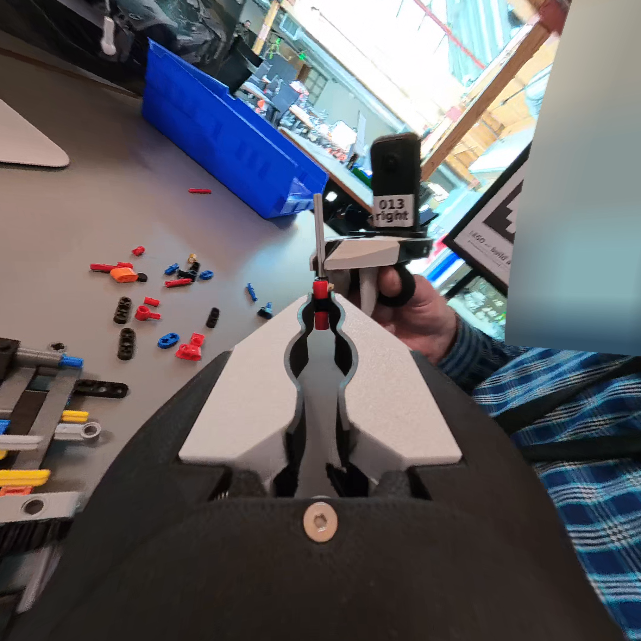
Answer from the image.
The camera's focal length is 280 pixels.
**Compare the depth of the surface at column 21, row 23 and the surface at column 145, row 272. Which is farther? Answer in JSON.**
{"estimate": "surface at column 21, row 23"}

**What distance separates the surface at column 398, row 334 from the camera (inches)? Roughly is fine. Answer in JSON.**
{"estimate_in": 11}

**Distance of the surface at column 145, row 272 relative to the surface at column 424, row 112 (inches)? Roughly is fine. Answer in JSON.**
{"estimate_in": 243}

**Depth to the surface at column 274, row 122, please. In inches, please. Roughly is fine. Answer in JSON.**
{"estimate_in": 140}

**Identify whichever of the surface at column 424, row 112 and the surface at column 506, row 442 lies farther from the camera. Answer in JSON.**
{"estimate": "surface at column 424, row 112"}

